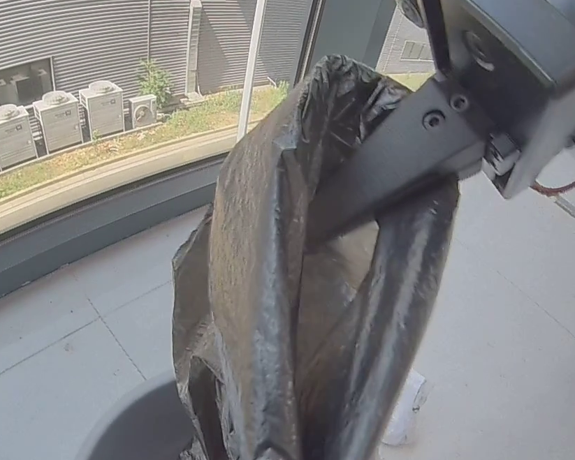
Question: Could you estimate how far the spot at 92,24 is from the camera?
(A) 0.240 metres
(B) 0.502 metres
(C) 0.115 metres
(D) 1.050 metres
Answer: (B)

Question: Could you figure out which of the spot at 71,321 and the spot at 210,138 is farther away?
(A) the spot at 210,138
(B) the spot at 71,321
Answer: (A)

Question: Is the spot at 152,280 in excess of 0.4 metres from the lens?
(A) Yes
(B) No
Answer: (A)

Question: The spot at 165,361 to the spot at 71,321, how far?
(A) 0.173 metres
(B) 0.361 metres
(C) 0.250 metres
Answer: (A)

